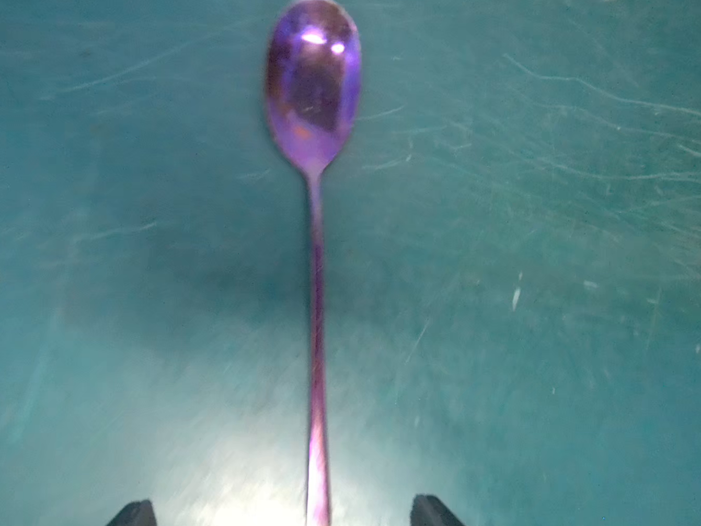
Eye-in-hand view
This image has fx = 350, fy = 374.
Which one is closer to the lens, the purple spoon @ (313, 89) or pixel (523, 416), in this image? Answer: Should be the purple spoon @ (313, 89).
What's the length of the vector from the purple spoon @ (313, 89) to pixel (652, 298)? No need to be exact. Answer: Roughly 7 in.
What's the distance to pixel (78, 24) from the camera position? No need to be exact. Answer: It's about 5 in away.
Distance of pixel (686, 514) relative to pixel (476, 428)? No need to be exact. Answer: The distance is about 5 in.
